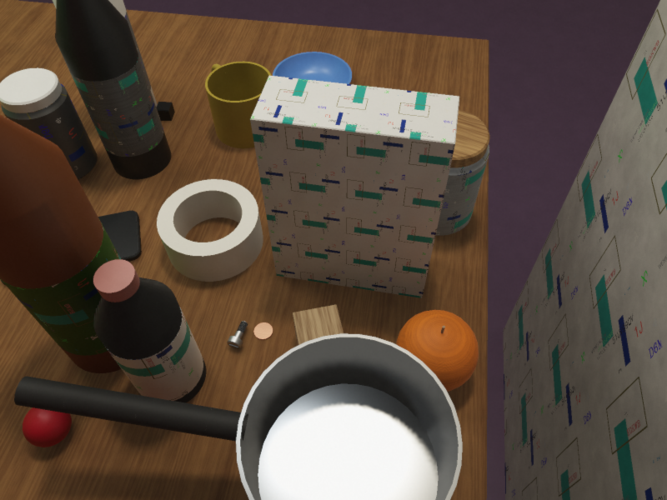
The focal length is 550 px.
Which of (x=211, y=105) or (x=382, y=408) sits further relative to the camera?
(x=211, y=105)

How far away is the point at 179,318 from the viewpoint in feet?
1.515

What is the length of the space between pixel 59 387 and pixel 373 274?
1.013 feet

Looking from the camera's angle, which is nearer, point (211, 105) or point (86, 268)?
point (86, 268)

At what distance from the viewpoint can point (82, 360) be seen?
1.744 feet

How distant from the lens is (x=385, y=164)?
455mm

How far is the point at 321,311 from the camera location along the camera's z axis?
543mm

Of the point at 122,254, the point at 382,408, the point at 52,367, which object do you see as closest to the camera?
the point at 382,408

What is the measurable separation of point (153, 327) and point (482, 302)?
0.343m

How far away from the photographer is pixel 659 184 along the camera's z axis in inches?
29.08

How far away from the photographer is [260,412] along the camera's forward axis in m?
0.472

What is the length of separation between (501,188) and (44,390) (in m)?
1.759

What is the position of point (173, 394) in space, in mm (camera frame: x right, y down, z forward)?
(-148, 133, 510)

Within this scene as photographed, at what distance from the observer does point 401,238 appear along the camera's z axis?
1.729 ft

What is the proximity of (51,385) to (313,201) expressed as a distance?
10.25 inches

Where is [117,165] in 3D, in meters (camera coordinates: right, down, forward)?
(-0.274, -0.107, 0.703)

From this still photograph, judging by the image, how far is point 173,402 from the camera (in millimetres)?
429
